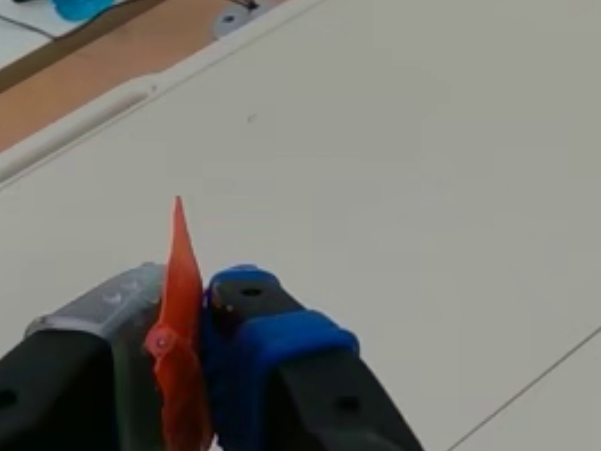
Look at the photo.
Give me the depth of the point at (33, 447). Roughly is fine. around 8 centimeters
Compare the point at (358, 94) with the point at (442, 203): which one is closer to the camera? the point at (442, 203)
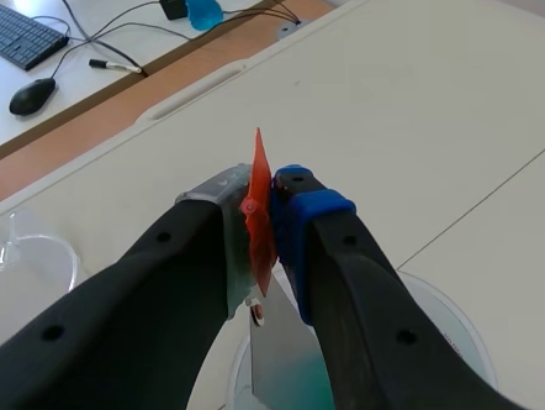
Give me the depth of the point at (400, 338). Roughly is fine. around 7 centimeters
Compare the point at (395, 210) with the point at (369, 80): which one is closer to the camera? the point at (395, 210)
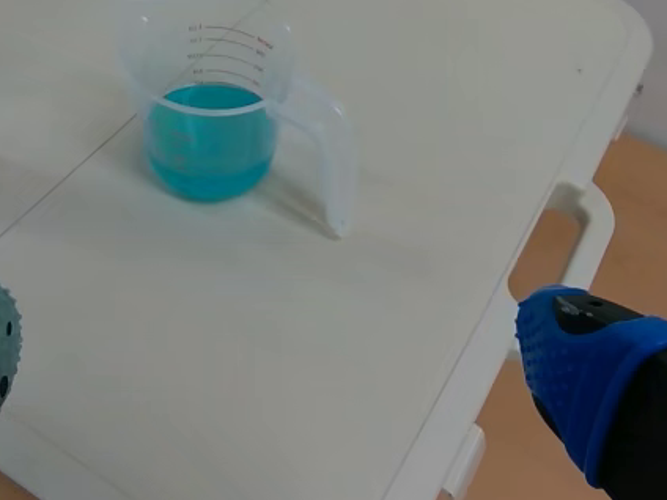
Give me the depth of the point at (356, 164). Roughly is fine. around 41 centimeters
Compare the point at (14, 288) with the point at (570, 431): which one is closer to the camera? the point at (570, 431)
